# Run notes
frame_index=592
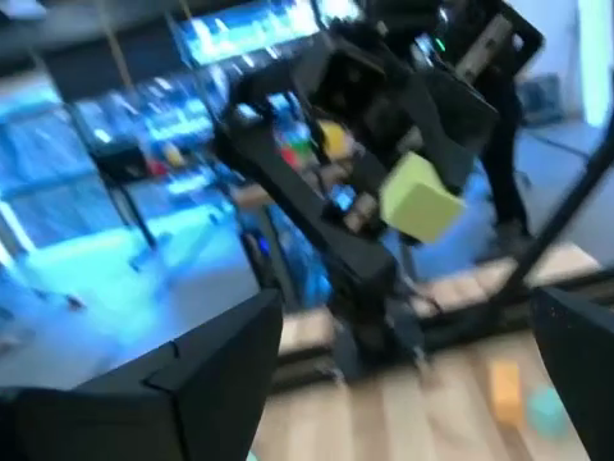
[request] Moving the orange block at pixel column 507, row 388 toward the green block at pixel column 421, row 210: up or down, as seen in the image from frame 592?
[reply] up
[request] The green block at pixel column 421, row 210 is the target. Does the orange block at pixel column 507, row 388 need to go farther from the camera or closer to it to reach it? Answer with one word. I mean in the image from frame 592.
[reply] closer
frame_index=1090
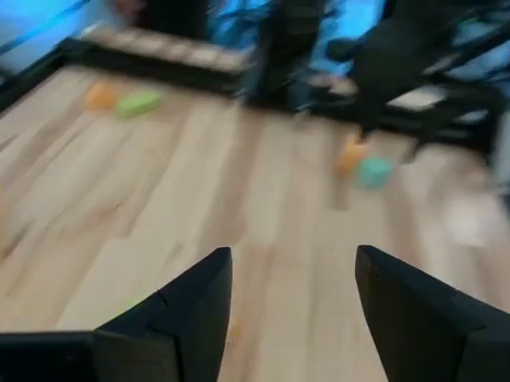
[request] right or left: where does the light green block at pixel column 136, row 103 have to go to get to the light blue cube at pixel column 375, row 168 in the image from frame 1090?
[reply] right
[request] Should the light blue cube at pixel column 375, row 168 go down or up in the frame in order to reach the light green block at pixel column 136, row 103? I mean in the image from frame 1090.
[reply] up
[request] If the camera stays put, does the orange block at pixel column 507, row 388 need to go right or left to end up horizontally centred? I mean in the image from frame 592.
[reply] left
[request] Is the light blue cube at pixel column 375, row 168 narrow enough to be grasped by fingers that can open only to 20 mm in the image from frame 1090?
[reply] no
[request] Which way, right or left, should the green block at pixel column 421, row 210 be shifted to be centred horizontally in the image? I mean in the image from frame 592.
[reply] left
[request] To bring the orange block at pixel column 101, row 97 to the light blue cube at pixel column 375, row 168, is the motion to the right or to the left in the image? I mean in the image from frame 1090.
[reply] right
